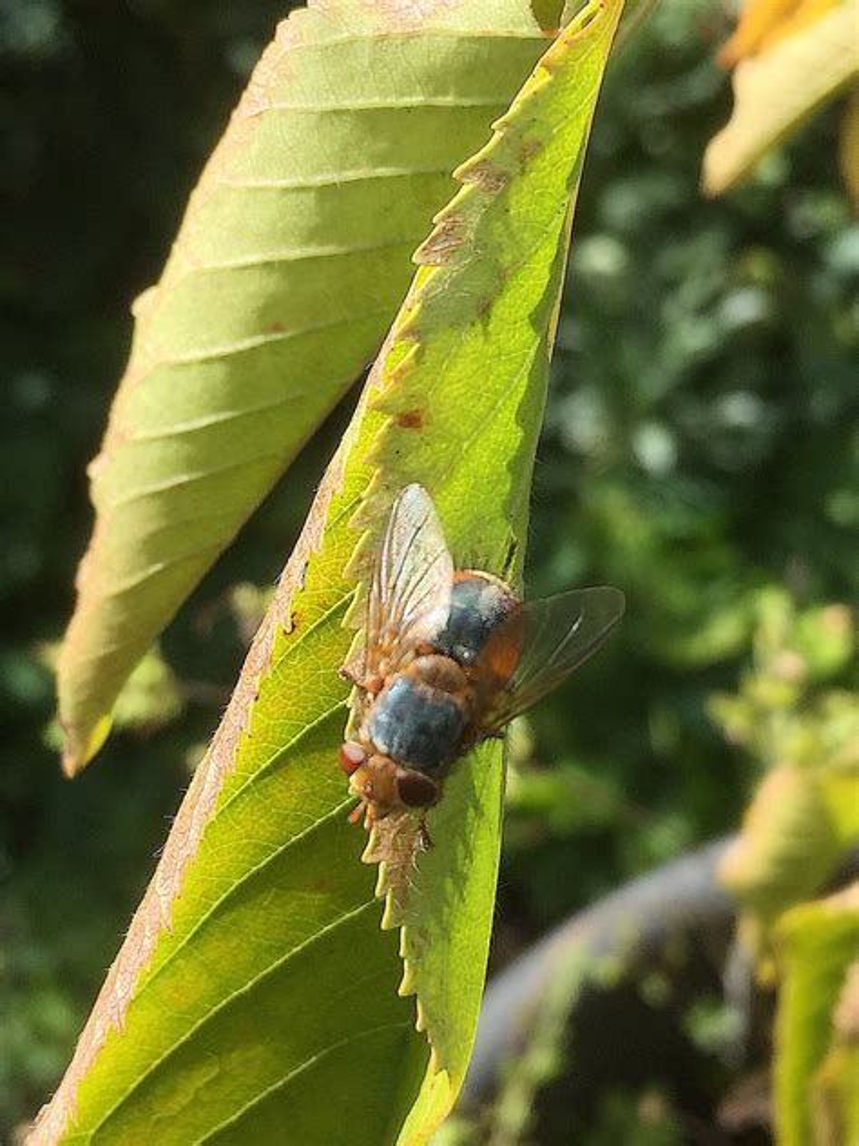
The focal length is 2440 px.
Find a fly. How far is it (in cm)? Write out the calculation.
Location: (450, 662)
Edge pixels: (352, 818), (501, 582)
Apparent span = √((501 - 352)² + (818 - 582)²) = 279 px
True span ≈ 1.1 cm
Distance = focal length · true span / apparent span = 2440 · 1.1 / 279 = 9.6 cm
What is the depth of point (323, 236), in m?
0.090
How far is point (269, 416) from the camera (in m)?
0.095
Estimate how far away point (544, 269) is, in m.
0.077
